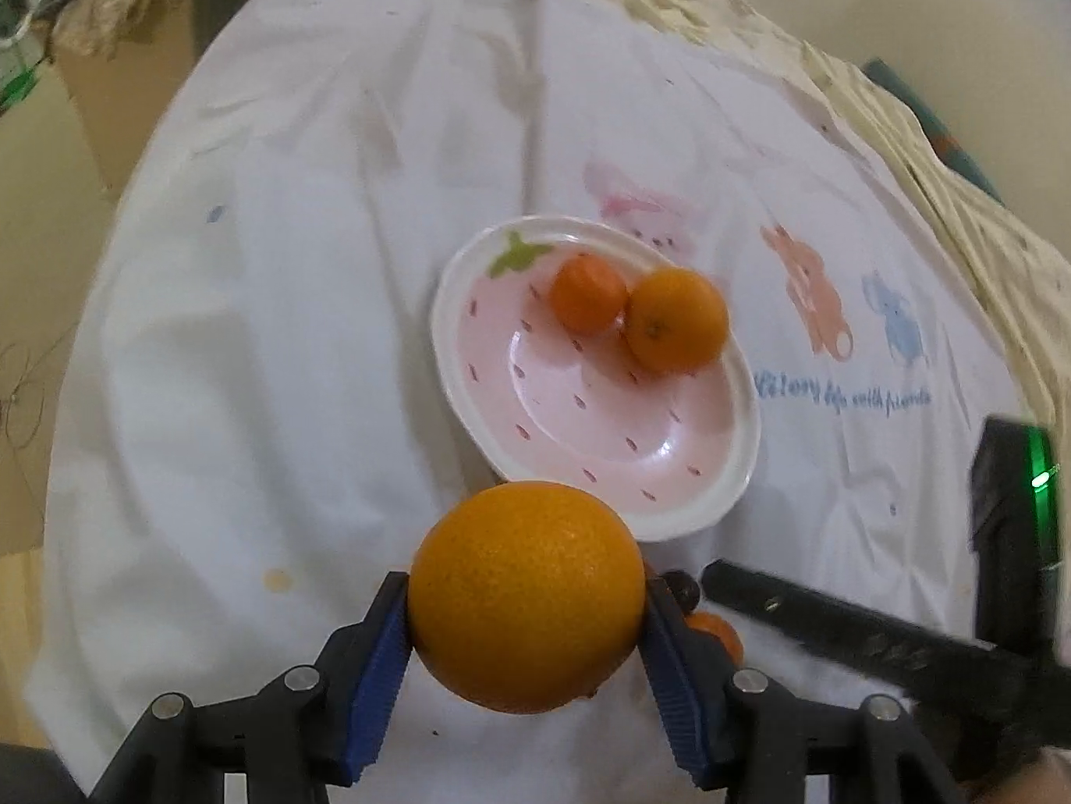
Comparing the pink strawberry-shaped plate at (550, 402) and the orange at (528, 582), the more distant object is the pink strawberry-shaped plate.
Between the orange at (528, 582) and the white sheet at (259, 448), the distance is 13.6 centimetres.
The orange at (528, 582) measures 5.3 centimetres across.
